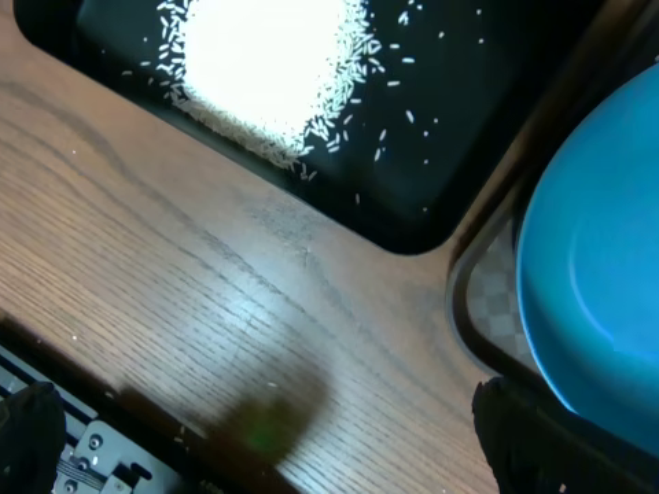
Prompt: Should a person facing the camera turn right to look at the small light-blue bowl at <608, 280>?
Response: no

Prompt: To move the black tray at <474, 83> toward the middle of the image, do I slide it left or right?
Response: left

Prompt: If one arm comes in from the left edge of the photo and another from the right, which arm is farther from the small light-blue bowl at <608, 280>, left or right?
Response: left

